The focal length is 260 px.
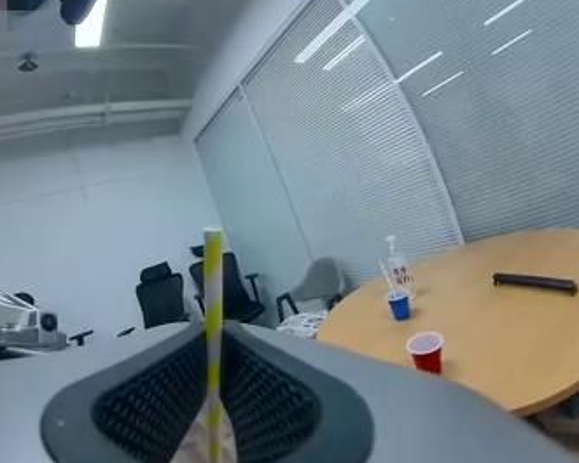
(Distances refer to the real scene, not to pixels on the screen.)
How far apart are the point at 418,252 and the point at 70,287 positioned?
112.37 inches

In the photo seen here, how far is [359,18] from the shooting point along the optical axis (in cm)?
125.3

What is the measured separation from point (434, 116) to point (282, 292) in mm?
1894

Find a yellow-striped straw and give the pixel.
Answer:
[210,366]

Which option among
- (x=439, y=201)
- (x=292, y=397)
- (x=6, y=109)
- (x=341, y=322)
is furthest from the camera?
(x=6, y=109)

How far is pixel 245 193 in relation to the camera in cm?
247.3

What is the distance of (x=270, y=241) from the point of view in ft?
7.96

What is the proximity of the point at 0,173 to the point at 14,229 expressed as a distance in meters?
0.64

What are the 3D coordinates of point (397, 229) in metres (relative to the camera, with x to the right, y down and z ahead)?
(0.643, -0.002, 1.591)

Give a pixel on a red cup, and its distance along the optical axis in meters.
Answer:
(427,352), 0.511 meters

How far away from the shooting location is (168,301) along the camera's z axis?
7.696ft

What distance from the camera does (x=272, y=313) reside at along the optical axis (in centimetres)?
274.3

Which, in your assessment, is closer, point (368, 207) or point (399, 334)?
point (399, 334)

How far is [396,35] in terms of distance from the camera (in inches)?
46.62

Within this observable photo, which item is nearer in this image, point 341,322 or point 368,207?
point 341,322

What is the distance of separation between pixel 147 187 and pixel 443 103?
2731 mm

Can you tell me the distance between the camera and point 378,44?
1.26 m

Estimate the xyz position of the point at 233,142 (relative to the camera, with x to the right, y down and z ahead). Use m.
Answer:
(-0.510, -0.845, 2.370)

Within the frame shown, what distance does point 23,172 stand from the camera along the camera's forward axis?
5.793 ft

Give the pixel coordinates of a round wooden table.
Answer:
(534, 336)
